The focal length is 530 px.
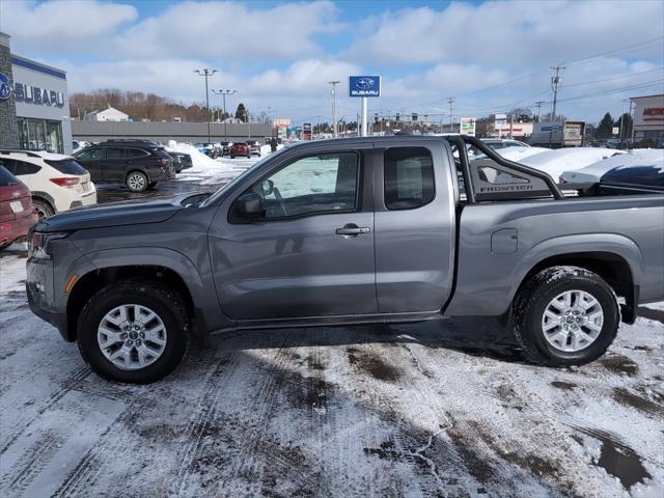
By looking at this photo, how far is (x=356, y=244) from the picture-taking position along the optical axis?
3.92m

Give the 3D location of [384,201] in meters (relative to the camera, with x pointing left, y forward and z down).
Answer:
(-0.40, 3.99, -0.36)

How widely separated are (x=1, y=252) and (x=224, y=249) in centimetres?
677

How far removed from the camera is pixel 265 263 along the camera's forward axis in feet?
12.8

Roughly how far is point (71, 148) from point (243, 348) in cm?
3104

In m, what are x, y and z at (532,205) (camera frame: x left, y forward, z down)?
(-1.53, 4.04, -0.33)

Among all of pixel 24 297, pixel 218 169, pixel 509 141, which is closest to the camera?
pixel 24 297

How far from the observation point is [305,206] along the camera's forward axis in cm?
411

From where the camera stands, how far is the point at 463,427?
133 inches

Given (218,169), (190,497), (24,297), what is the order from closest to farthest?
(190,497)
(24,297)
(218,169)

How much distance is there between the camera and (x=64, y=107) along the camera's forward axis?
31109 millimetres

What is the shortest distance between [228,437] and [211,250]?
132 cm

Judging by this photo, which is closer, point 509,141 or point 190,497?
point 190,497

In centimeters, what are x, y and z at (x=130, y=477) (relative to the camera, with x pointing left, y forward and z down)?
(111, 291, 126)

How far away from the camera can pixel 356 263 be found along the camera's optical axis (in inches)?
155

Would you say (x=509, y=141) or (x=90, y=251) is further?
(x=509, y=141)

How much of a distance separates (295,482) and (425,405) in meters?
1.18

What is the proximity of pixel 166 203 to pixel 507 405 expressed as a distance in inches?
121

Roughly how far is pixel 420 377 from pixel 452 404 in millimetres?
446

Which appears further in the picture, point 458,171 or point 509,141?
point 509,141

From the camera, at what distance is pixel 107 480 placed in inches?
113

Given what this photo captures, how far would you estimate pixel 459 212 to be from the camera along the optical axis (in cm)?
402

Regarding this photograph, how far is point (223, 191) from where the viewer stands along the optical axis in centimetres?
406
